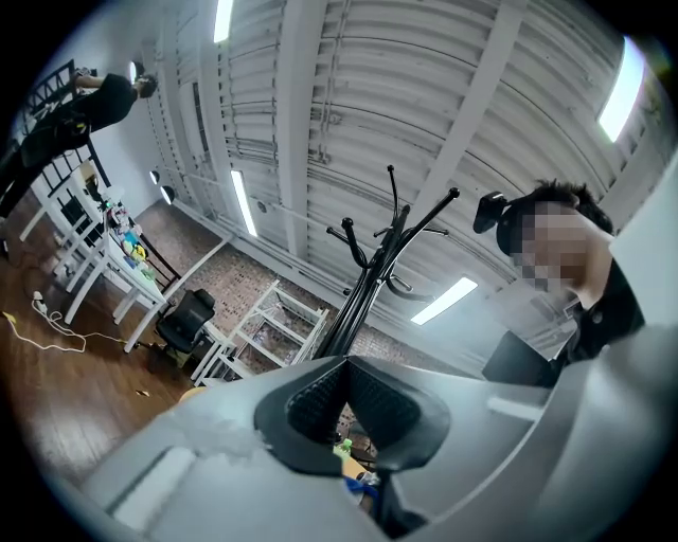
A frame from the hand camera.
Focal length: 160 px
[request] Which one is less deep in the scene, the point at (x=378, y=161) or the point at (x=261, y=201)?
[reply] The point at (x=378, y=161)
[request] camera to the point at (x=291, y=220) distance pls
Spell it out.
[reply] Two hundred twenty-nine centimetres
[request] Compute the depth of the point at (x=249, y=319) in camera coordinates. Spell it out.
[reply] Two hundred sixty-three centimetres
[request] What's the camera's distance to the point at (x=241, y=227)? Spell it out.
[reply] Three hundred thirty-one centimetres
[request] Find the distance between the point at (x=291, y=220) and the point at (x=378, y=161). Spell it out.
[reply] One hundred forty-eight centimetres
